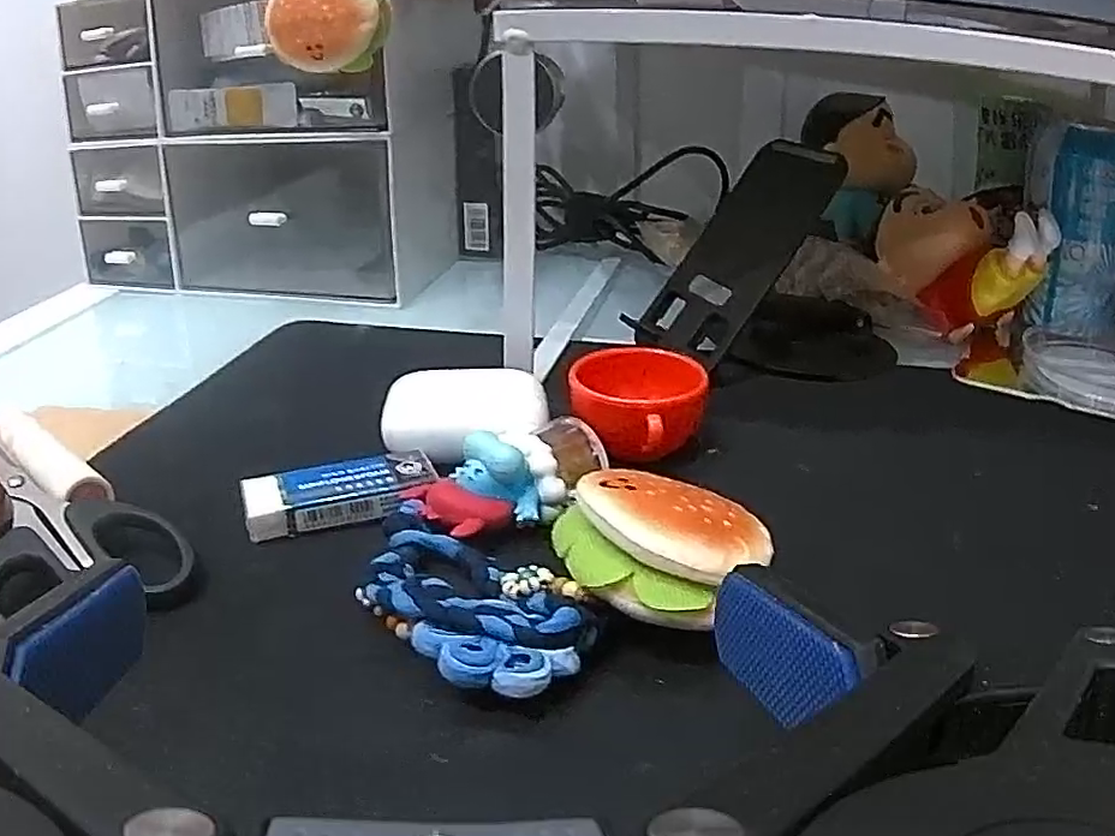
[request] Tell me the width of the drawer near (291, 216) in the real world. [cm] Round it. Return JSON.
[reply] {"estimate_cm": 9}
[request] Can you measure the red cup near (644, 400) to the drawer near (291, 216)? [cm] Round it. Return JSON.
[reply] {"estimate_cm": 27}
[request] Identify the one closer to the camera: the drawer near (291, 216) or the red cup near (644, 400). Return JSON.
[reply] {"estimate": "red cup"}
